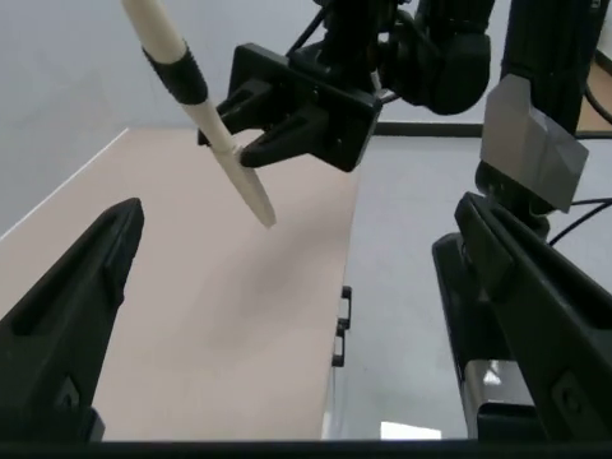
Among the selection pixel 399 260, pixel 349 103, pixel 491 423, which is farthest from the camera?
pixel 399 260

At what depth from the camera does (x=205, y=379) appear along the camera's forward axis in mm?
461

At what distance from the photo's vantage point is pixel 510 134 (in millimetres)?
423

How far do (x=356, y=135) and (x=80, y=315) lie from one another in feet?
0.786

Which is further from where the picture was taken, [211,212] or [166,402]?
[211,212]

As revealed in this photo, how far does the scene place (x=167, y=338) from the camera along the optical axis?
509mm

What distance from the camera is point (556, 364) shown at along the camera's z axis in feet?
0.295

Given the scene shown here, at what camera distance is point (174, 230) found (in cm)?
71.1

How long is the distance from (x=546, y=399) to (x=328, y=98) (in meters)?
0.233

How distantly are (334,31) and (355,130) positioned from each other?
0.234 ft

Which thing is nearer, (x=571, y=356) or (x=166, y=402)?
(x=571, y=356)

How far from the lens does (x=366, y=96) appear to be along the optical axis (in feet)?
0.958

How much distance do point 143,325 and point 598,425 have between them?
531 millimetres

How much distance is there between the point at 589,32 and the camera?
36.2 centimetres

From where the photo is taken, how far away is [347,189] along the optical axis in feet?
2.659

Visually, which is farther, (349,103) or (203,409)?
(203,409)

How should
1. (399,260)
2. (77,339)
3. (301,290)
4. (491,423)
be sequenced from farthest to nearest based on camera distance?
1. (399,260)
2. (301,290)
3. (491,423)
4. (77,339)

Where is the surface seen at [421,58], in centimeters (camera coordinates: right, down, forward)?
(9.3, -13.9, 34.7)

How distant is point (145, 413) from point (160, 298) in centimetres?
17.7

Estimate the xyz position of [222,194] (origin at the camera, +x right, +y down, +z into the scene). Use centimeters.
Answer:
(-16.4, -6.8, 80.3)

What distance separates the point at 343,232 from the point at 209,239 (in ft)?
0.726

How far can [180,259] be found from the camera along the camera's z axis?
0.643m

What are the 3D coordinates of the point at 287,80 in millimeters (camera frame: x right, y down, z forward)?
(-14, -104, 293)
